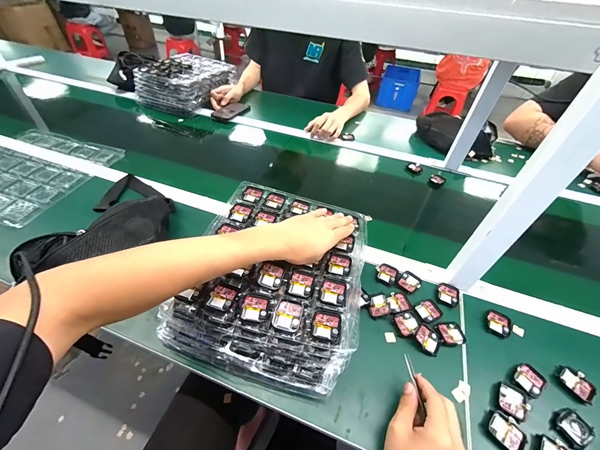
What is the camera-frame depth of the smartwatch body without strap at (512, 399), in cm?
38.5
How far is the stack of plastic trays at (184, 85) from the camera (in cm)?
104.3
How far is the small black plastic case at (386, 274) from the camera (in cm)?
52.6
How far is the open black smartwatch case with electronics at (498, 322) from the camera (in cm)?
46.9
